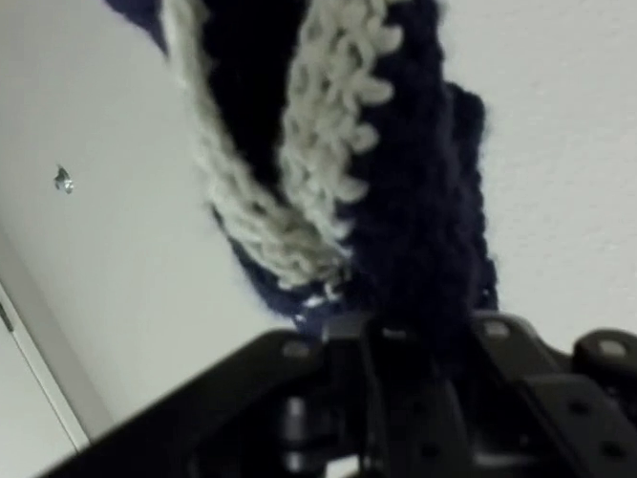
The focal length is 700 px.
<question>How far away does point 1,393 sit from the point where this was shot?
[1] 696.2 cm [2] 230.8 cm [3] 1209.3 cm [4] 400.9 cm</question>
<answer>2</answer>
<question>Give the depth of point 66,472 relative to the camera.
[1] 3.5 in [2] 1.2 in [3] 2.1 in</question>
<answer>1</answer>
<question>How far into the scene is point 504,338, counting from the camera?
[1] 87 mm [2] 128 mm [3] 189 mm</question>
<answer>2</answer>
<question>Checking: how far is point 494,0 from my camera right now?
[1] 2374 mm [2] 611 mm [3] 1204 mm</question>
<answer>2</answer>
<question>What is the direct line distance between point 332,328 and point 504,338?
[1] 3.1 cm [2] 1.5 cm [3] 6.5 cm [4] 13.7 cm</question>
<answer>1</answer>
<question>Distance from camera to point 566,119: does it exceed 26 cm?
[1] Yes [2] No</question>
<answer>1</answer>
